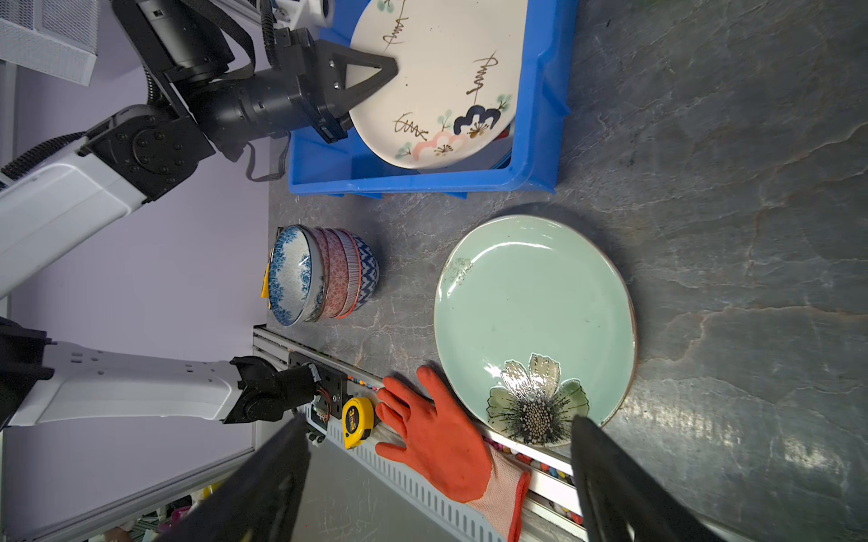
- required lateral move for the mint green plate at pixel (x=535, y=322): right
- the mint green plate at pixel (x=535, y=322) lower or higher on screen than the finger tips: higher
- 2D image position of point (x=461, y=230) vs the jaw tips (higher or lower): higher
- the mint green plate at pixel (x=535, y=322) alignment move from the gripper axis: 93 millimetres to the right, 91 millimetres down
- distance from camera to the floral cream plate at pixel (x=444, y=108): 298 millimetres
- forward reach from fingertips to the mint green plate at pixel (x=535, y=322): 170 millimetres
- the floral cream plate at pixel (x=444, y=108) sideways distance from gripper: 9 millimetres to the right
